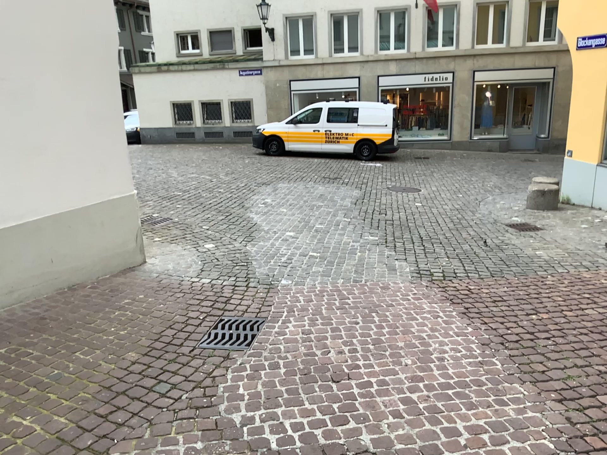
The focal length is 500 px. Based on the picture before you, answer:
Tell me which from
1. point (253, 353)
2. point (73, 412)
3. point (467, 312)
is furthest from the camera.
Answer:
point (467, 312)

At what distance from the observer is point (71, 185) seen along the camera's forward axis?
4453 mm

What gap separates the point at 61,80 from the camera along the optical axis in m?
4.33

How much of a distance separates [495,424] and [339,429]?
0.80 m

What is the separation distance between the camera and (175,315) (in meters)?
4.11

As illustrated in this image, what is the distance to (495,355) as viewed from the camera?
3369mm

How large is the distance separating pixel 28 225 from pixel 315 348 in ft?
8.39

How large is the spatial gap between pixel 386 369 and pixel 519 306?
70.8 inches

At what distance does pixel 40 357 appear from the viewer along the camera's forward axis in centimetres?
331

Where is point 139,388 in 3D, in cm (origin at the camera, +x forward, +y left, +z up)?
(298, 94, -95)

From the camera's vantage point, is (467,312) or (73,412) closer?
(73,412)

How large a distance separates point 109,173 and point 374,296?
276 centimetres

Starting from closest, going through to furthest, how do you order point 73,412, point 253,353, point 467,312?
point 73,412 → point 253,353 → point 467,312

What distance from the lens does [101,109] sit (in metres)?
4.74

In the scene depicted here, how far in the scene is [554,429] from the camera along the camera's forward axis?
2535 millimetres

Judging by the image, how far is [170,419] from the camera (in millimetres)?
2662

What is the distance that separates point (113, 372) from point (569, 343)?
10.2 ft

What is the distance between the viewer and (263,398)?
287cm

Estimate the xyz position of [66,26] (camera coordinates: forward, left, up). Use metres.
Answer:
(4.33, 2.00, 1.74)

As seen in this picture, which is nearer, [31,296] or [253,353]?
[253,353]

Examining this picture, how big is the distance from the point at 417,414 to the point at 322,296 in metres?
1.95

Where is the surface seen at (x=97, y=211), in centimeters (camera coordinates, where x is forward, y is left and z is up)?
(470, 188, 16)
